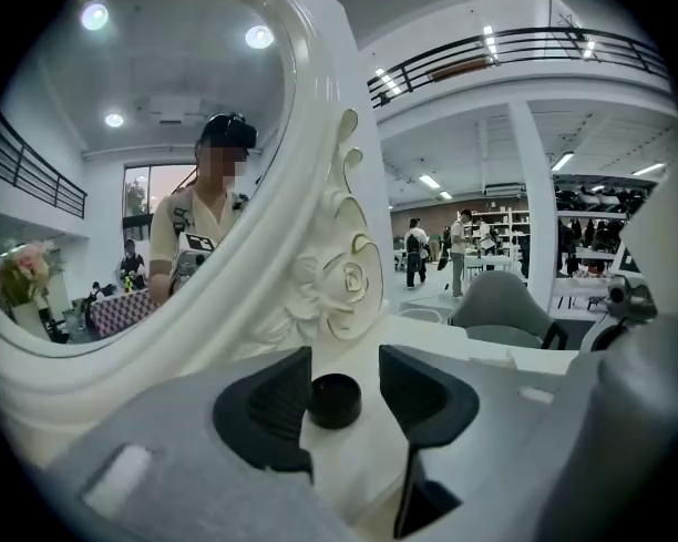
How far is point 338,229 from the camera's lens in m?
0.184

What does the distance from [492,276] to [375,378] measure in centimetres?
86.0

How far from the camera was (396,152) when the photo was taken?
231.5cm

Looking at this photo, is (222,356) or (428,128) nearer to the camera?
(222,356)

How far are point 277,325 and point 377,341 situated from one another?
0.467 ft

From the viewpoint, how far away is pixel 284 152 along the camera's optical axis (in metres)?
0.127

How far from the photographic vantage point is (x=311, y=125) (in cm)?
13.7

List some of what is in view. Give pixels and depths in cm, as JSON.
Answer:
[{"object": "small round jar", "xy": [334, 401], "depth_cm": 12.1}]

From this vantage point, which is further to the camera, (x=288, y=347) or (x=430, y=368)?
(x=288, y=347)

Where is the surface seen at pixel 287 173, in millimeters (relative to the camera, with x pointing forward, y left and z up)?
(125, 43, 81)

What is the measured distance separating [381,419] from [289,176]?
0.217 metres

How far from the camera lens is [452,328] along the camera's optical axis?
0.217 m

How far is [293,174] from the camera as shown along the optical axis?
0.127m

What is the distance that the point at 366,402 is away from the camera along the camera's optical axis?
130mm

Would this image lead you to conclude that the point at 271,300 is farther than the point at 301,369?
Yes

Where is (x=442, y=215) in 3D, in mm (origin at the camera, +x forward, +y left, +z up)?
(3555, -2513, 1342)

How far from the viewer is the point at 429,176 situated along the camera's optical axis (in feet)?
9.840

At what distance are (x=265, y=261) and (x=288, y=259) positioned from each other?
21mm
